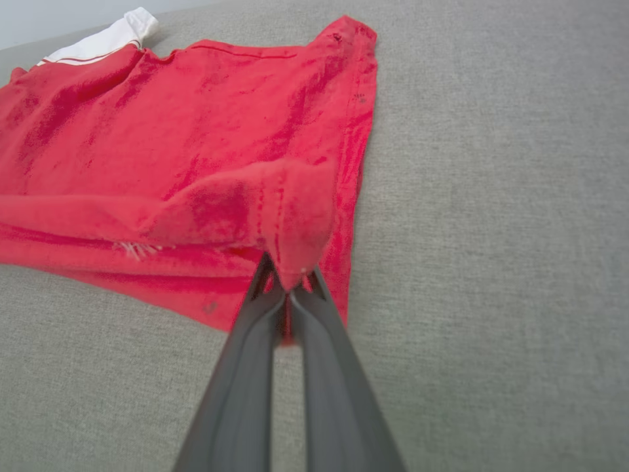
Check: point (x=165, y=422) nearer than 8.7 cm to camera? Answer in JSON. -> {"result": false}
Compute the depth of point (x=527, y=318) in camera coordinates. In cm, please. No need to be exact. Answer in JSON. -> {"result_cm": 16}
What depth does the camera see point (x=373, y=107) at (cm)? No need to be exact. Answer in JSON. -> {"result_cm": 23}
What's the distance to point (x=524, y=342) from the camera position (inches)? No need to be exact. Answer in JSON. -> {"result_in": 6}
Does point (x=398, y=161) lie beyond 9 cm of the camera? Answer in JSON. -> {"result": true}
